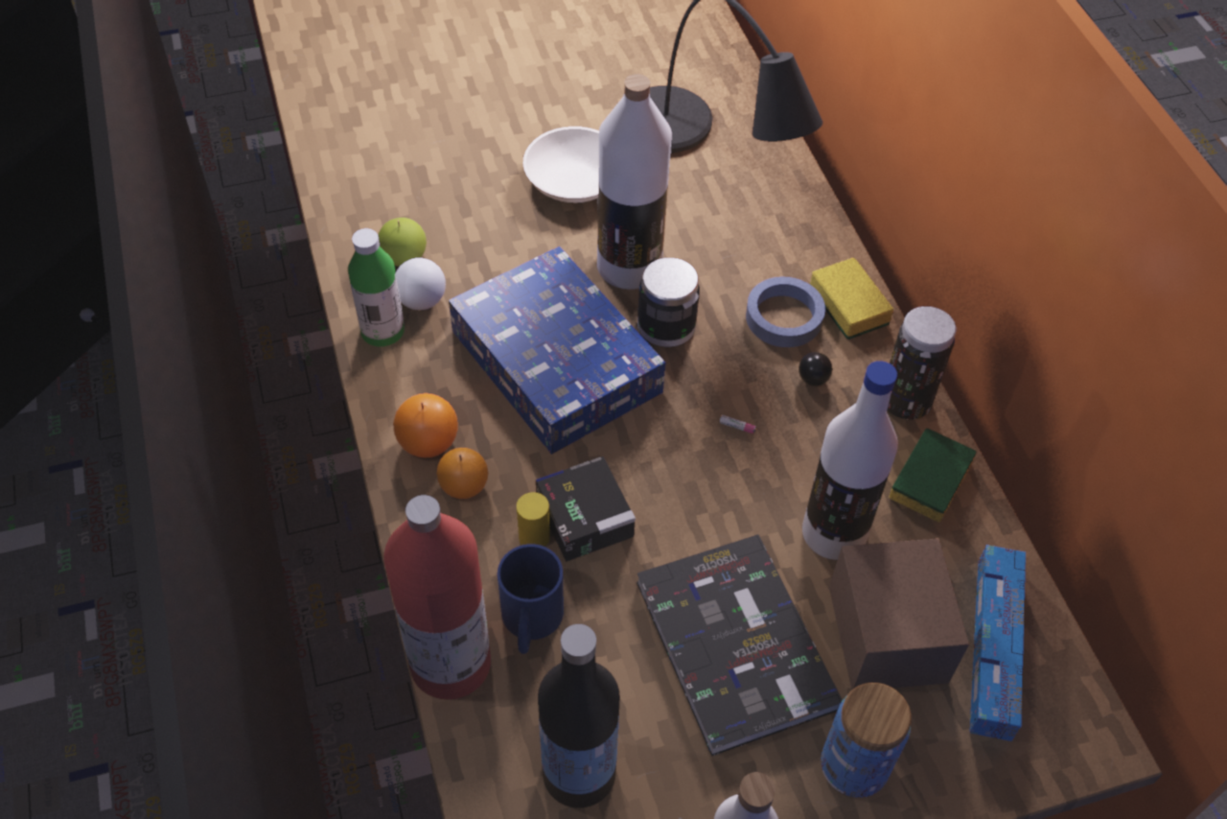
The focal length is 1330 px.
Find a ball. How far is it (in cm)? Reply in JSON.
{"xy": [420, 284], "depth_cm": 168.8}
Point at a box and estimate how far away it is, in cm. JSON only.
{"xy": [897, 614], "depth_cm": 138.2}
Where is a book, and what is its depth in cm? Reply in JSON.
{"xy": [737, 644], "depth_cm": 143.8}
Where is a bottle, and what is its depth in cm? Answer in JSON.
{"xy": [375, 291], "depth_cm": 161.6}
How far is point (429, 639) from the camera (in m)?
1.30
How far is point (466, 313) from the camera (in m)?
1.66
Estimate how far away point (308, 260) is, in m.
3.05
